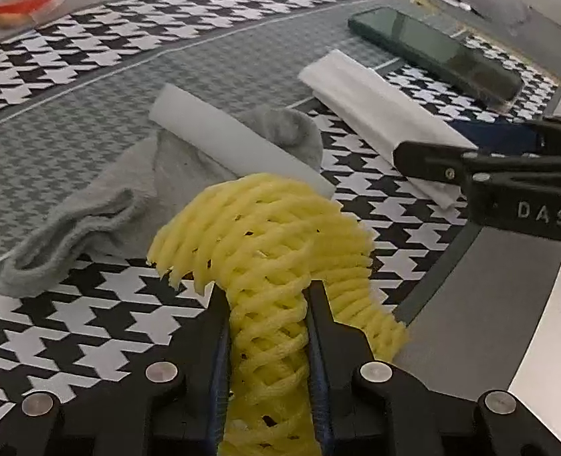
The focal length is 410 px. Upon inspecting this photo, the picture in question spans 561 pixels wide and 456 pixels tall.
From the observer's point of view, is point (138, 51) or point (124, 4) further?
point (124, 4)

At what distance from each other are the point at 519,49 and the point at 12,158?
145.4 centimetres

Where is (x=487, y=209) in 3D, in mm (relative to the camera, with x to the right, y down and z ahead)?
(77, -5, 139)

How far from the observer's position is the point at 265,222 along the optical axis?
4.29 inches

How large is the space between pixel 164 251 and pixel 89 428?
6.3cm

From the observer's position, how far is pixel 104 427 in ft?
0.206

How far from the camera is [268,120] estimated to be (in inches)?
7.89

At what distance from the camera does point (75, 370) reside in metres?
0.131

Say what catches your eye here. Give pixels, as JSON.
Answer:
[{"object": "yellow foam net", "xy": [264, 251]}]

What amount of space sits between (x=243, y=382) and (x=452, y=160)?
0.133 metres

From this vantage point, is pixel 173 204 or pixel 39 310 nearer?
pixel 39 310

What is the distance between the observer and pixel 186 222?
0.377 feet

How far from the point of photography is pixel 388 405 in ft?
0.238

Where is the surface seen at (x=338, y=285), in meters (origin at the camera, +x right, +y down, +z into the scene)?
(0.019, 0.019, 0.133)

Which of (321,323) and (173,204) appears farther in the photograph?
(173,204)

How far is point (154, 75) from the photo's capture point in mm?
251

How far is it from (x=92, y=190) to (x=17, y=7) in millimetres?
263

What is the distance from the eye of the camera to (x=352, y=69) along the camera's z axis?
243 mm
